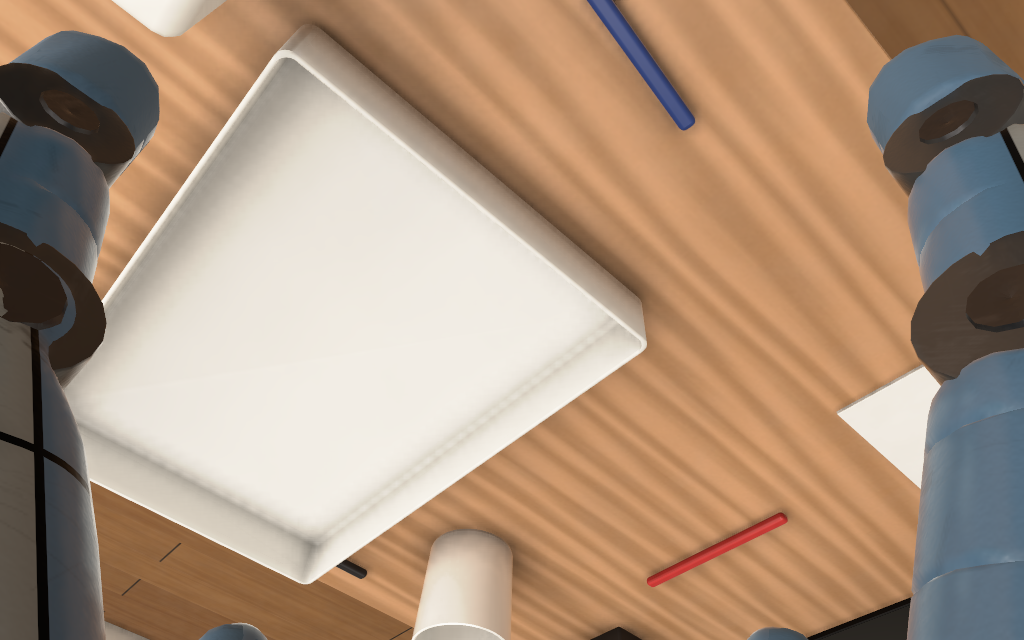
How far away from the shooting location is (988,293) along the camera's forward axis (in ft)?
0.210

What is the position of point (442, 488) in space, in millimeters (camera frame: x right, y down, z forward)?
(-63, 153, 660)

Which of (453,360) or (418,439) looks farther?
(418,439)

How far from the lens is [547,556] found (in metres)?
0.809

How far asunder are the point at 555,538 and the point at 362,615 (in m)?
1.789

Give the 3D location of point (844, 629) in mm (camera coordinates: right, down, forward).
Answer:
(389, 362, 853)

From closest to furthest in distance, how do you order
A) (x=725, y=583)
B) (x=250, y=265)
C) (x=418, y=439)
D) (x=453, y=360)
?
(x=250, y=265) < (x=453, y=360) < (x=418, y=439) < (x=725, y=583)

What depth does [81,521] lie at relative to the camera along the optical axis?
5.5cm

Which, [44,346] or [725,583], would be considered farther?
[725,583]

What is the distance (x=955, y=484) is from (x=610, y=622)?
0.910 meters

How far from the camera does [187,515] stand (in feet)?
2.381

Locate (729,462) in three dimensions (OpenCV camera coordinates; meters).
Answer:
(0.208, 0.136, 0.696)

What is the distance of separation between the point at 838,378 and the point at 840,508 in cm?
18.2

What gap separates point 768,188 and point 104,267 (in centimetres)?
52.2

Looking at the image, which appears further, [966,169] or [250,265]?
[250,265]

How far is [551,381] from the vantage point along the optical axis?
24.33 inches

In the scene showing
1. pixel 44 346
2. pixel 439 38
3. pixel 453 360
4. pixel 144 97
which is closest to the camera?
pixel 44 346

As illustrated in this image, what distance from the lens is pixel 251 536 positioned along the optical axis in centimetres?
76.1

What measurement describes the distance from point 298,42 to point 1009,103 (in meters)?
0.420

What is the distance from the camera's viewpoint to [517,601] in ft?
2.856

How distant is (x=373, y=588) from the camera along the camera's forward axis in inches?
34.30

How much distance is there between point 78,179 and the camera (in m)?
0.079

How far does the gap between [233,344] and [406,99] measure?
279 mm
